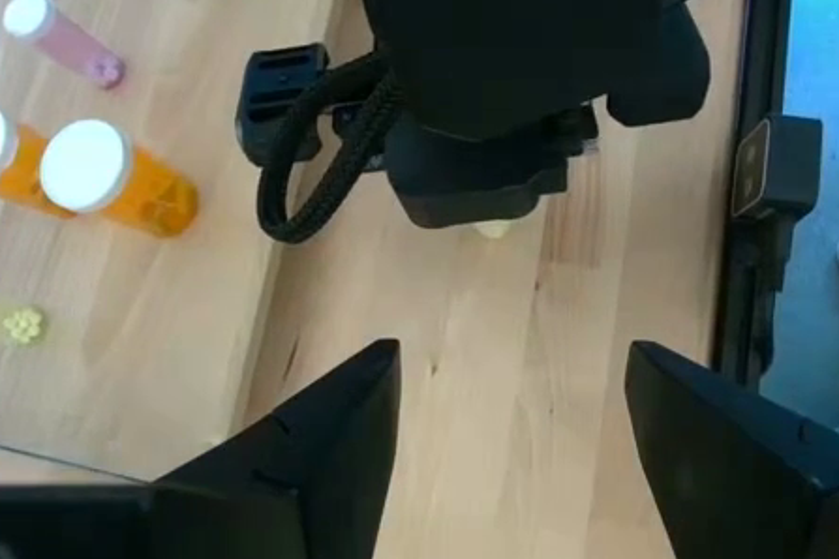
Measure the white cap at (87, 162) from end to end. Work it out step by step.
Real span ≈ 4.4 cm
Edge pixels: (65, 206), (107, 124)
Span in pixels = √((107 − 65)² + (206 − 124)²) = 92 px
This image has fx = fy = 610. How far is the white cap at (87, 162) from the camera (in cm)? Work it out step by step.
Depth = focal length × real span ÷ span in pixels = 610 × 4.4 ÷ 92 = 29.2 cm
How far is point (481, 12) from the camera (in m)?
0.121
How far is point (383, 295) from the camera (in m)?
0.365
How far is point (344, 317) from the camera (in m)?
0.366
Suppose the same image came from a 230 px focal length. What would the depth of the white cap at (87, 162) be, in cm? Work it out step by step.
Depth = focal length × real span ÷ span in pixels = 230 × 4.4 ÷ 92 = 11.0 cm
